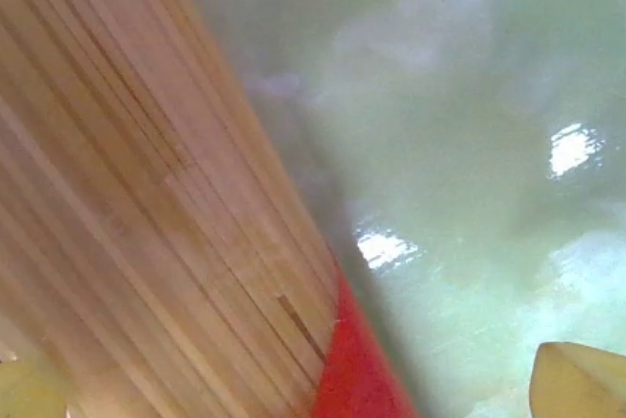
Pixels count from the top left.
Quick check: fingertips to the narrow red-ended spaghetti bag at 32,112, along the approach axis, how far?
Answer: 1.3 centimeters.
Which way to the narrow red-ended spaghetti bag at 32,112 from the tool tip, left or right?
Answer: Left.
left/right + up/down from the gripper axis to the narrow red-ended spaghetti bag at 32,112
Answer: Left by 4.0 centimeters / up by 4.1 centimeters.
